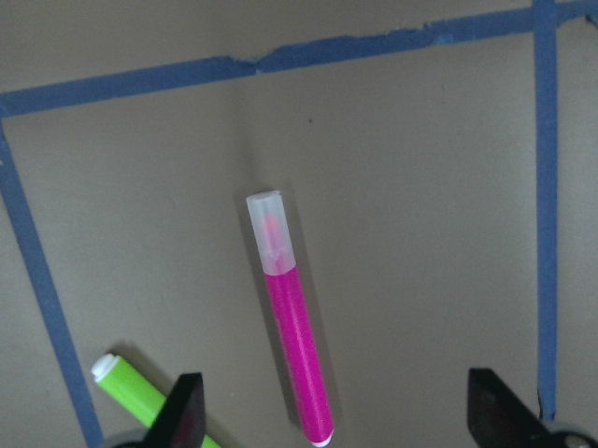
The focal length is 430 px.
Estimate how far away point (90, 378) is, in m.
0.205
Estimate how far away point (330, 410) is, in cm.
21.7
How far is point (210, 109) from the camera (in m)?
0.174
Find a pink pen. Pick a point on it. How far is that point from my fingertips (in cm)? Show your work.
Where the fingertips would meet: pixel (332, 380), depth ≈ 16.0 cm
Pink pen: pixel (266, 210), depth ≈ 18.3 cm
Forward = object depth - fingertip depth = 18.3 - 16.0 = 2.3 cm
Right of the fingertips ≈ -2.6 cm
Down from the fingertips ≈ -6.3 cm
Distance = sqrt(forward^2 + right^2 + down^2) = sqrt(2.3^2 + (-2.6)^2 + (-6.3)^2) = 7.2 cm
